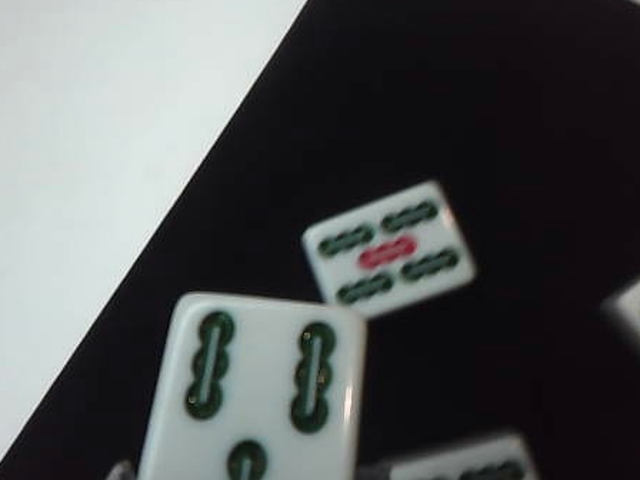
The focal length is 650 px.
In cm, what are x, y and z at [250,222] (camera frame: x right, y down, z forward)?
(-2.4, -0.6, 22.1)

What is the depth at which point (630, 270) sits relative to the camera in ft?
0.65

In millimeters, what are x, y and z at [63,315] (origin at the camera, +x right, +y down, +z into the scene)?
(-91, 27, 230)

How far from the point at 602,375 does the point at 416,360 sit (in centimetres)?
5.4

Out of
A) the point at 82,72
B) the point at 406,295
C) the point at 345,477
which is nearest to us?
the point at 345,477

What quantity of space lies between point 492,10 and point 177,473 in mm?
185

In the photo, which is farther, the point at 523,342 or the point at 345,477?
the point at 523,342

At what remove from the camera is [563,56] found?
214 millimetres

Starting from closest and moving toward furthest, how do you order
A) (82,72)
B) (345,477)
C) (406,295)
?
1. (345,477)
2. (406,295)
3. (82,72)

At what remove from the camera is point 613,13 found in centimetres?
21.4

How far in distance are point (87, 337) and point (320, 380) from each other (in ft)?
0.48

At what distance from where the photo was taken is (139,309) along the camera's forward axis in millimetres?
223

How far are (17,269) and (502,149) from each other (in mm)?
176

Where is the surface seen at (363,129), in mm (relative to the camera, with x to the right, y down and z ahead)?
(15, -38, 220)

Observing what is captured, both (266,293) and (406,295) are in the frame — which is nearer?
(406,295)

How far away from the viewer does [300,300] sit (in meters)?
0.21

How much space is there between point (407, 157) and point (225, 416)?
0.445ft

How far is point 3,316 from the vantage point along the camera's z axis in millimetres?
233

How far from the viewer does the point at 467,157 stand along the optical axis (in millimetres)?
213

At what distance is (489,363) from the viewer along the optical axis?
201 millimetres

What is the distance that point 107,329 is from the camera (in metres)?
0.22

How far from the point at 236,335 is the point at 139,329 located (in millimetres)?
126
